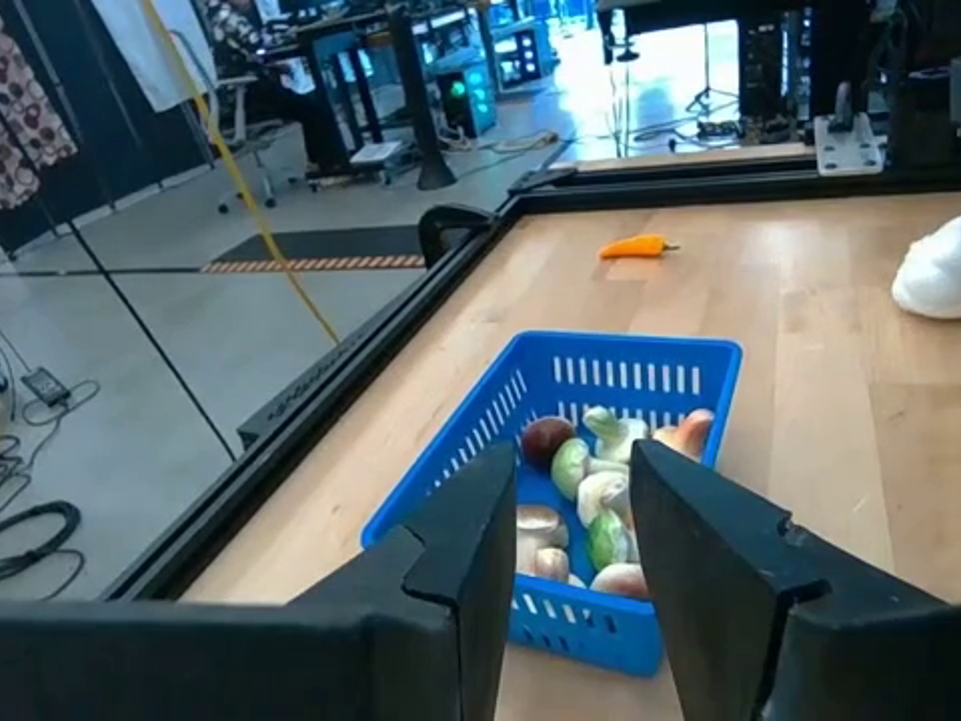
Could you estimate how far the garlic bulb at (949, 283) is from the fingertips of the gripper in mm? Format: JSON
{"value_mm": 349}

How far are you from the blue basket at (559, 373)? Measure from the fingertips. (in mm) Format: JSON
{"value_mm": 227}

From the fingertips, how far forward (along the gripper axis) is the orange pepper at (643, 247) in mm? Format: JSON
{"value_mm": 431}

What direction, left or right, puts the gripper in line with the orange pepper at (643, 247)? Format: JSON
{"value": "right"}

